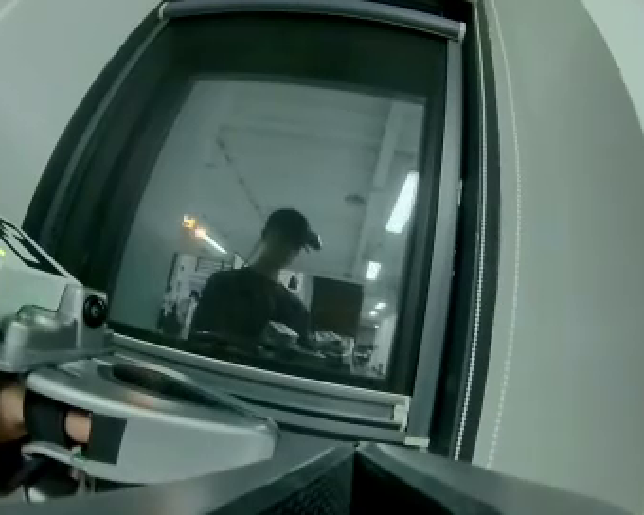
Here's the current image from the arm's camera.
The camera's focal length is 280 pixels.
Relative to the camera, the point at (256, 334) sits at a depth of three hundred seventy-five millimetres.
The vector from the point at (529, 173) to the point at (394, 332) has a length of two hundred seventy-five millimetres.
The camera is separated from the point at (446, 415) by three hundred eight millimetres.
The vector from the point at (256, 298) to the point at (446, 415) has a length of two hundred ninety-seven millimetres.
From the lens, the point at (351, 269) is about three hundred ninety-seven millimetres away.
